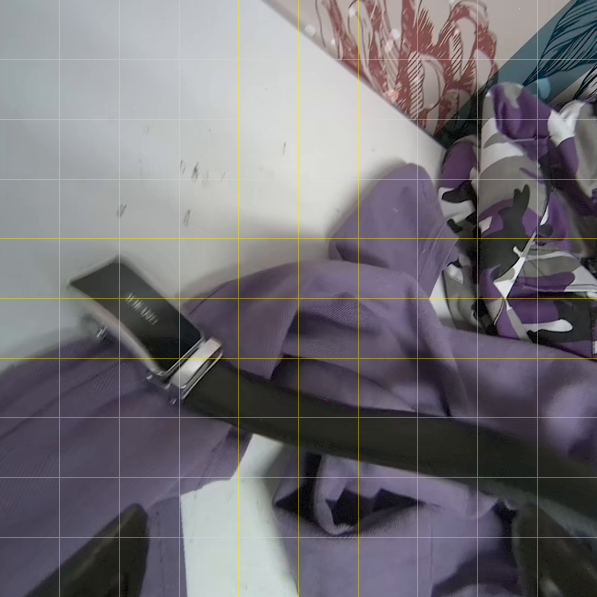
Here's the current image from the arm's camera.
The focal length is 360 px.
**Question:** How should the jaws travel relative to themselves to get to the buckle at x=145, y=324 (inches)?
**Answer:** Left 3.6 inches / up 0.2 inches / forward 3.7 inches

